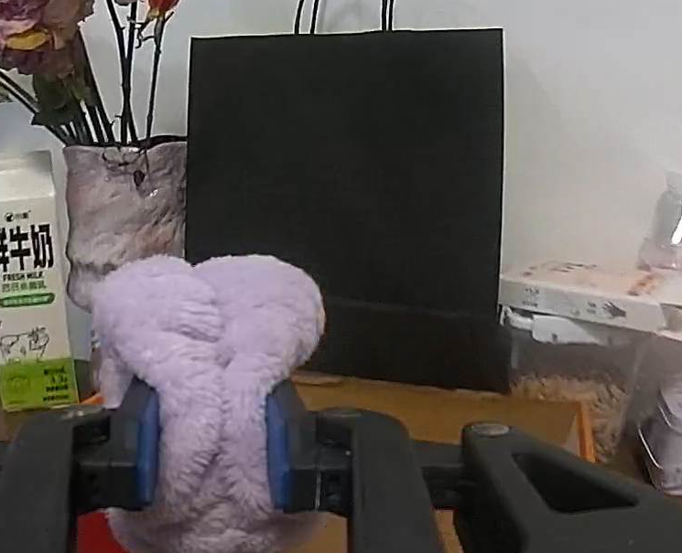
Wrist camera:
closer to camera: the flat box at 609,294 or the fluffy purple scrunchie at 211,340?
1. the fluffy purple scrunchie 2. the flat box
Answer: 1
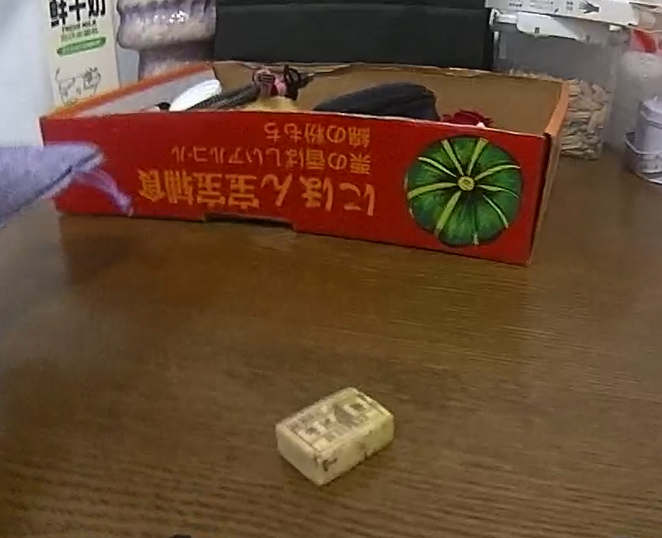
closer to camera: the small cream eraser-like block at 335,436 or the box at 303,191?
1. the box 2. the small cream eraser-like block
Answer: 2
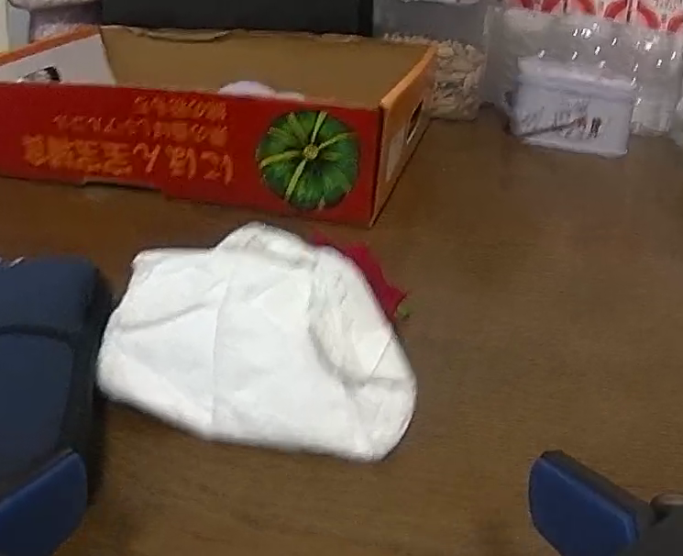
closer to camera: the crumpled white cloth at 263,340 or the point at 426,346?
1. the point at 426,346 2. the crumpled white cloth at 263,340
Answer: 2
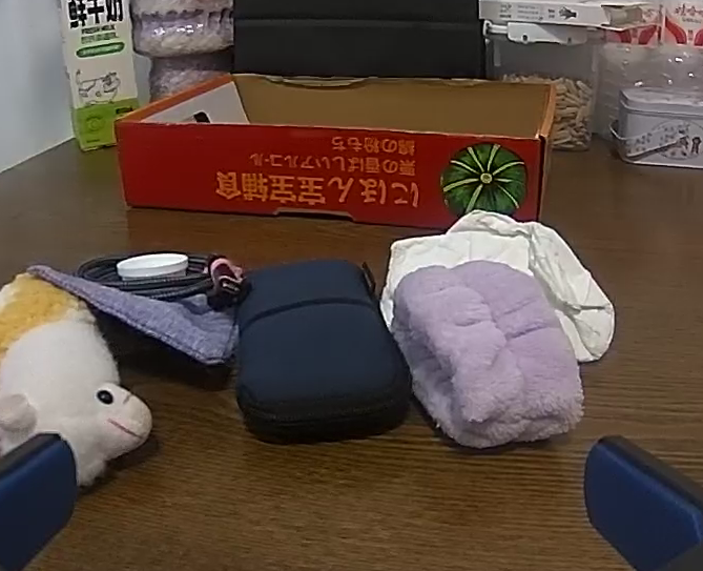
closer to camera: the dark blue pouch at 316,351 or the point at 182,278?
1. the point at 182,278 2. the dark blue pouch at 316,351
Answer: 2
